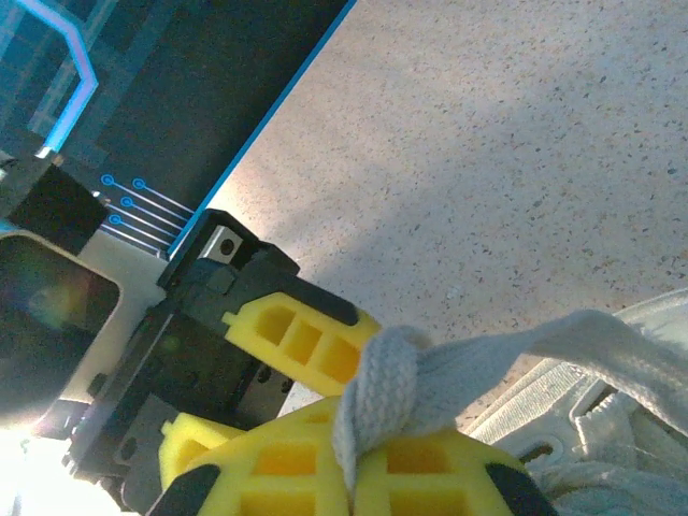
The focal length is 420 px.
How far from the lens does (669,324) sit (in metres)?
0.136

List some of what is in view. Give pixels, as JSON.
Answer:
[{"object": "lace", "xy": [505, 349]}]

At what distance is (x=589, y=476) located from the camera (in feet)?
0.378

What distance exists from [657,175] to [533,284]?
0.077 metres

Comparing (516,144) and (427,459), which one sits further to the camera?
(516,144)

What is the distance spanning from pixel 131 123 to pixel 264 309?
2.006 ft

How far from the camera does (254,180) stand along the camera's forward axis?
560 mm

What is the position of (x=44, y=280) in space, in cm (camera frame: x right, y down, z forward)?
(-7.2, 0.4, 10.0)

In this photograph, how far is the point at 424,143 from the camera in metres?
0.338

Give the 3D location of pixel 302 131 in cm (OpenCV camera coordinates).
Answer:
(-5.2, -16.0, 51.4)

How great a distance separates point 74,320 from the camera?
4.40 inches

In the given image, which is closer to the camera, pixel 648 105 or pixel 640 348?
pixel 640 348

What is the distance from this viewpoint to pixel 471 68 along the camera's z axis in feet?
1.102

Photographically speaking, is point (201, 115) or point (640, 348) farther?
point (201, 115)

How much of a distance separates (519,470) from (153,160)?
0.700m

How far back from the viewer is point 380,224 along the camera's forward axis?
33.5 cm

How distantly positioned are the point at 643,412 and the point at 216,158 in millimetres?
675

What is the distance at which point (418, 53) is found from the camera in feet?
1.315
